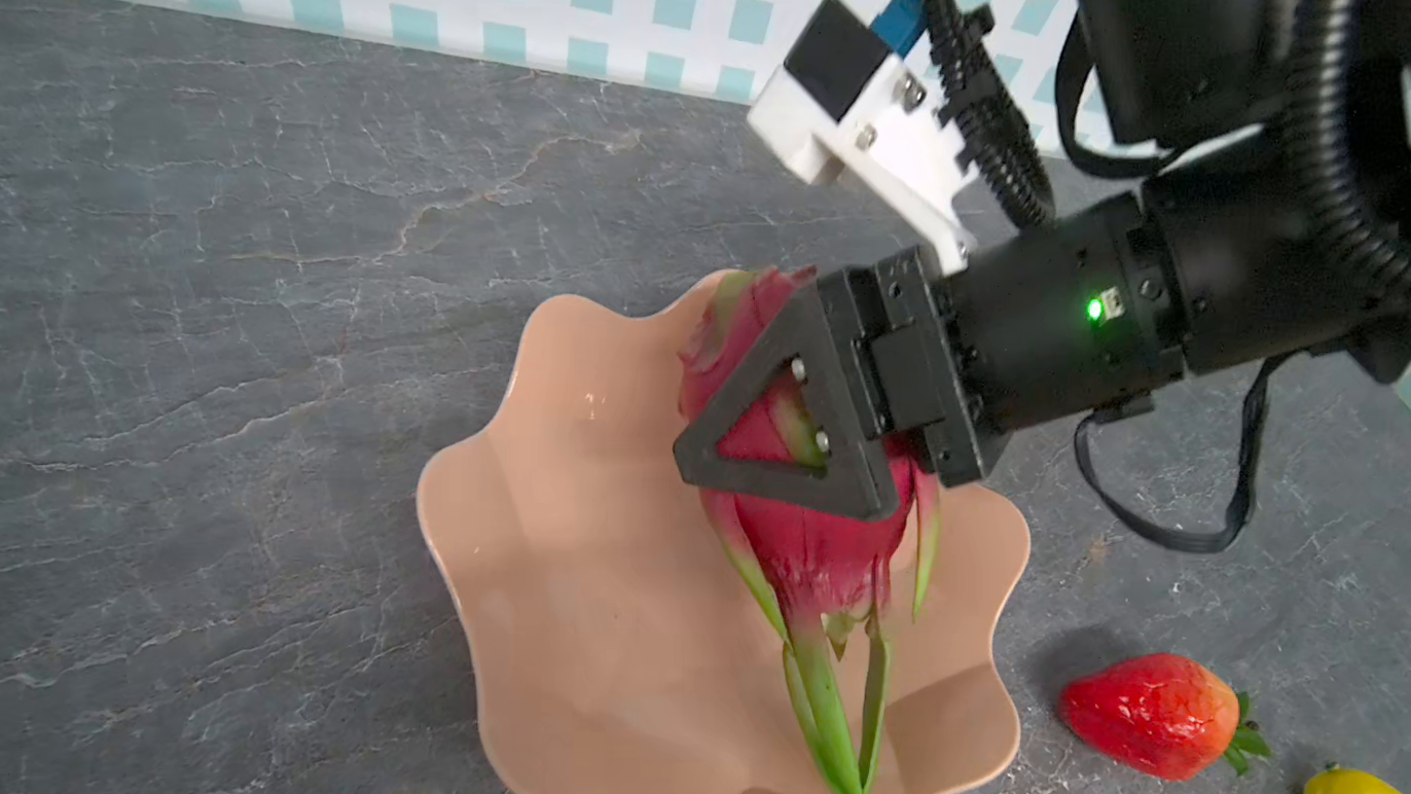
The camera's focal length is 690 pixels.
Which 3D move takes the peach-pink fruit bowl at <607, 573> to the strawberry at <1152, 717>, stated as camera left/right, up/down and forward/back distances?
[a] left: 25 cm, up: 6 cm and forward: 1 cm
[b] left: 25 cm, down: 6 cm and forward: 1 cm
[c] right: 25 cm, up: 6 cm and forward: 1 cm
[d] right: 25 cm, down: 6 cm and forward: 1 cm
[d]
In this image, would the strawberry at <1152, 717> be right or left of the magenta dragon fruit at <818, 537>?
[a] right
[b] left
[a]
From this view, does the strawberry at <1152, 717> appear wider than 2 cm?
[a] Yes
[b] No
[a]
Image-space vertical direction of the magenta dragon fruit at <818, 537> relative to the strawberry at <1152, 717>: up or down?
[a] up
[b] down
[a]
